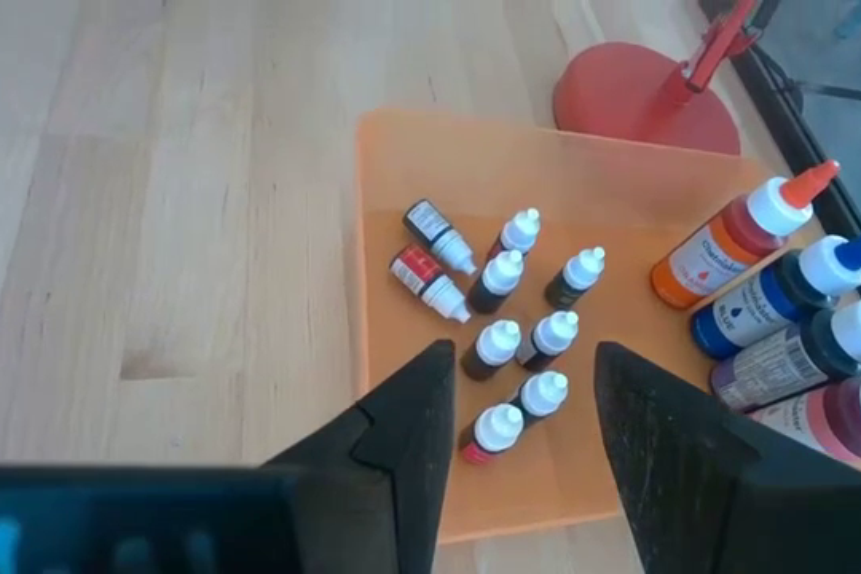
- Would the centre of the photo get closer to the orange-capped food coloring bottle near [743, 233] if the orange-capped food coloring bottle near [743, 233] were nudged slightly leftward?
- Yes.
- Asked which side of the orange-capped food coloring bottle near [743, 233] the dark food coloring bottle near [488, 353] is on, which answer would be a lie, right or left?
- Right.
